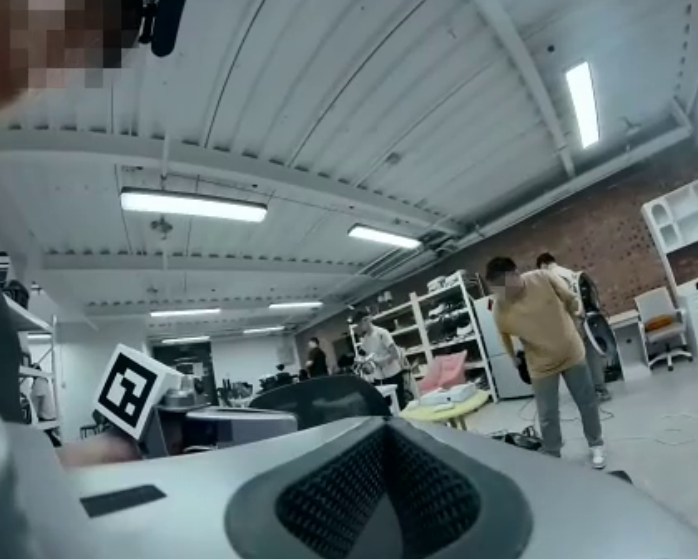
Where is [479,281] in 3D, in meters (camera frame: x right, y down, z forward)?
(2.249, 0.024, 3.971)

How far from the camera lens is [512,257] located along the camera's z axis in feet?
11.667

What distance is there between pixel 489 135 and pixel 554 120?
0.674 metres

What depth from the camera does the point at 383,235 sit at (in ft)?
10.427

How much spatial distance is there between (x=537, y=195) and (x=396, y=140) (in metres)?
2.771

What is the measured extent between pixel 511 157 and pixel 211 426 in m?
3.493

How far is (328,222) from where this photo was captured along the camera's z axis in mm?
3407

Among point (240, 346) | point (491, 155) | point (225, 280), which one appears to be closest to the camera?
point (491, 155)

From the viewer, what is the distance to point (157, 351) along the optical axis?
480.6 centimetres

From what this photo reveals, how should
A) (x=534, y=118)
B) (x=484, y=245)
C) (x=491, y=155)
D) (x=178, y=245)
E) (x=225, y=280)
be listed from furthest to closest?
(x=225, y=280), (x=484, y=245), (x=178, y=245), (x=491, y=155), (x=534, y=118)

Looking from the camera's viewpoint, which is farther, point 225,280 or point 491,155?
point 225,280

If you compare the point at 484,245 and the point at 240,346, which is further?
the point at 240,346

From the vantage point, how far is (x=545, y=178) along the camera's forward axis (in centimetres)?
295.3

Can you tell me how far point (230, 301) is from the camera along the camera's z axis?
5.166 meters

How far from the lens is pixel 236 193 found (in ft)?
8.142

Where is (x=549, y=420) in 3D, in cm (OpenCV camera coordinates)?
(133.5, 95.6, 122.5)

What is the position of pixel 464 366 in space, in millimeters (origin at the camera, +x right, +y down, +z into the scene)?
(1623, 1244, 3186)

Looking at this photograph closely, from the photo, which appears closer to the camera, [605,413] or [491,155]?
[605,413]

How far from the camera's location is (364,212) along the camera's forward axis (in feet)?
10.880

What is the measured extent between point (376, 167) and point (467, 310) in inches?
96.51

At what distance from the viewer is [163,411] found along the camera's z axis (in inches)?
7.04

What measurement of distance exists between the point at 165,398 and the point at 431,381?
3.931 m

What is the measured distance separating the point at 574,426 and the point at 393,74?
10.986ft
